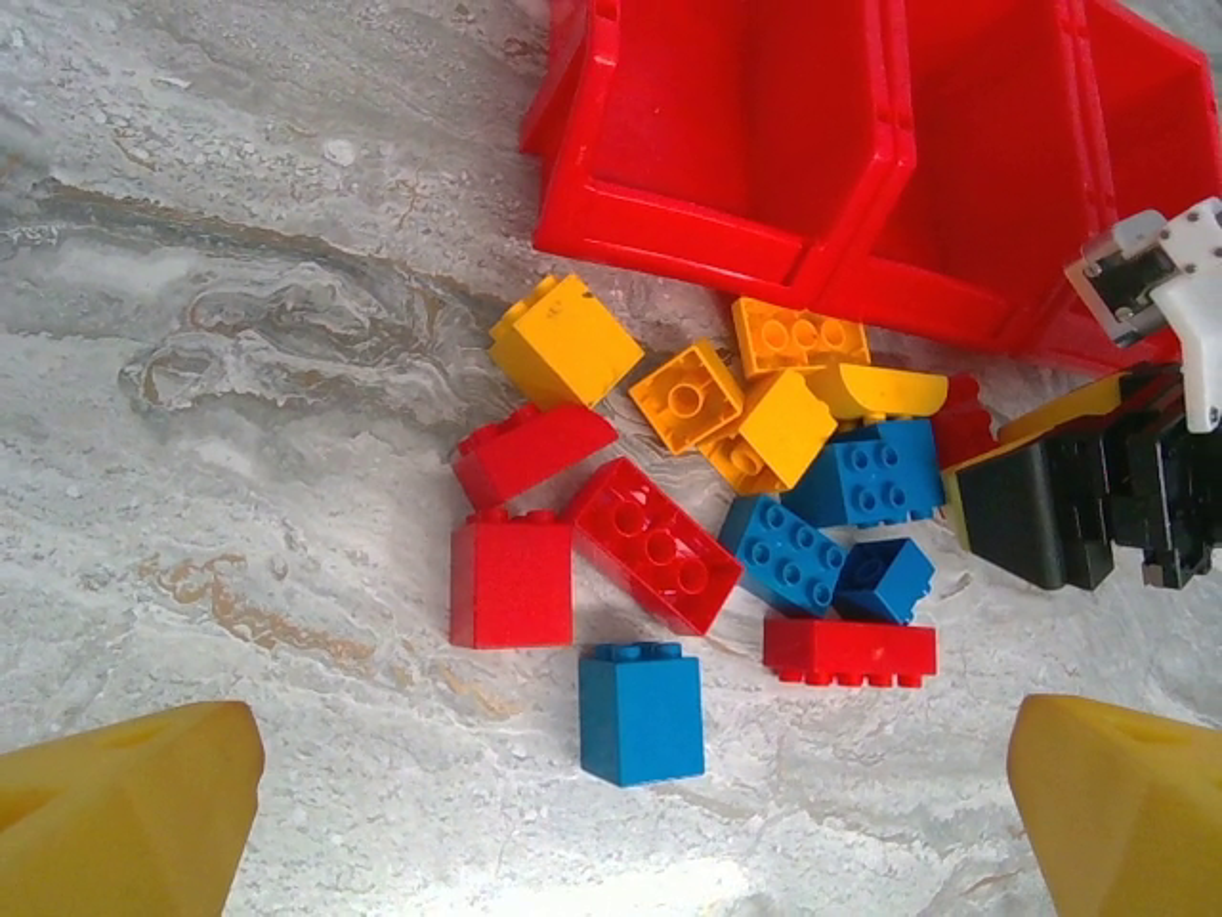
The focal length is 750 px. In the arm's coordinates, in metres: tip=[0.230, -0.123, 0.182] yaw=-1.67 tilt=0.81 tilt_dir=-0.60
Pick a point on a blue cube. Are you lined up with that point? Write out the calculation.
Blue cube: at (640, 711)
Where the gripper would land if lowered vertically: (395, 684)
Error right in the picture ≈ 0.073 m
Error up in the picture ≈ -0.009 m
Picture right, in the arm's axes = (cos(yaw), sin(yaw)) = (cos(-1.67), sin(-1.67)) = (-0.099, -0.995)
Picture up, in the arm's axes = (-sin(yaw), cos(yaw)) = (0.995, -0.099)
Move = error right × picture right + error up × picture up = 0.073 × (-0.099, -0.995) + (-0.009) × (0.995, -0.099) = (-0.016, -0.072) m
Goal = tip + move = (0.230, -0.123) + (-0.016, -0.072) = (0.214, -0.195) m
Length of the move = √((-0.016)² + (-0.072)²) = 0.074 m
Lined up (within 0.02 m)? 0.074 ≥ 0.02, so no
